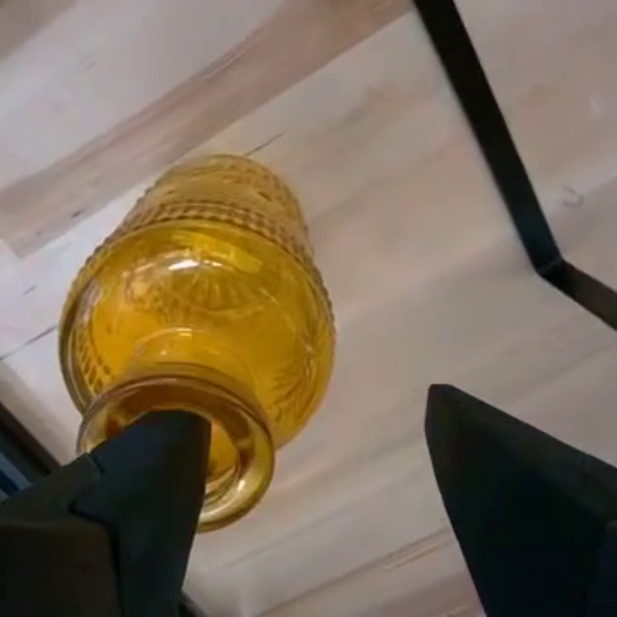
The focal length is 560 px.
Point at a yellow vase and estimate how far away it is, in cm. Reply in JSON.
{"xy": [197, 323], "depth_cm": 11.5}
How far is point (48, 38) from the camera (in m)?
0.181
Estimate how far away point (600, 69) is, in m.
0.187
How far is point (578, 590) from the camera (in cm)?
6.3
